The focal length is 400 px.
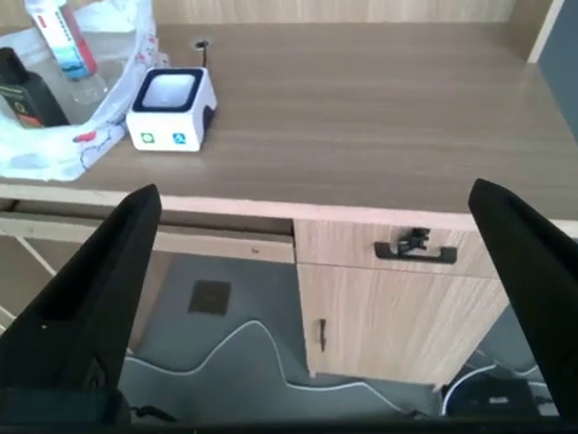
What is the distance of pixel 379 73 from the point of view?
602 millimetres

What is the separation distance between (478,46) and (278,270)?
2.400 feet

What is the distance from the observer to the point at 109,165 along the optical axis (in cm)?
51.9

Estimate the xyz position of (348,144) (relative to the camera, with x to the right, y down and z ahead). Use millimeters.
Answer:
(77, -94, 515)

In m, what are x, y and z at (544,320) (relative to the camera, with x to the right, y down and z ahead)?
(0.056, 0.023, 0.086)

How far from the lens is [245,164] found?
505 millimetres

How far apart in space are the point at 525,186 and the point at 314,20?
0.467 metres

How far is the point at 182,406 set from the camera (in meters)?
0.937

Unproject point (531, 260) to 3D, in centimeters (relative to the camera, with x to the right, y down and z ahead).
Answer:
(5.5, 1.0, 9.0)

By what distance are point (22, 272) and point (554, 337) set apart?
3.784 ft

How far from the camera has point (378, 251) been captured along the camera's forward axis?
0.507m

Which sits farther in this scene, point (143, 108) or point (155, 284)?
point (155, 284)

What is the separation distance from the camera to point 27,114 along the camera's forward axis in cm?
51.6

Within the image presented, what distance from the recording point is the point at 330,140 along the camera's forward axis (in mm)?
522

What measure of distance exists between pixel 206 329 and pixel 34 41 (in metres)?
0.743

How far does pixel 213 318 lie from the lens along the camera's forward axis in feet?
3.462

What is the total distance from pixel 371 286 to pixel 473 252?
156 mm

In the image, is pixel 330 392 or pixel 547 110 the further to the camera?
pixel 330 392

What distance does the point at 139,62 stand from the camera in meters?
0.557

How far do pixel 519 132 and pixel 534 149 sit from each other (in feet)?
0.109

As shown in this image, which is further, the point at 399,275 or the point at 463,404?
the point at 463,404
